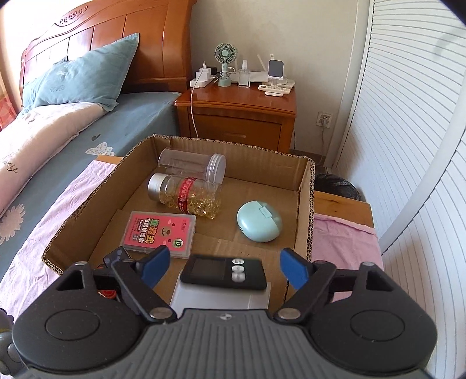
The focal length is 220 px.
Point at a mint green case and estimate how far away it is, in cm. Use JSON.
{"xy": [259, 221], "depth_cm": 25.0}
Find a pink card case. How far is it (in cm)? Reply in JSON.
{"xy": [159, 233], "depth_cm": 24.7}
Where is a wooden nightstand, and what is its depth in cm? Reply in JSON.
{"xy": [239, 116], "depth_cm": 78.5}
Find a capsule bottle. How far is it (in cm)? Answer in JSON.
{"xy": [186, 192], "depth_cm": 25.8}
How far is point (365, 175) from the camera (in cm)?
75.4
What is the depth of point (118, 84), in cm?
80.2
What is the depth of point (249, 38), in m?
0.855
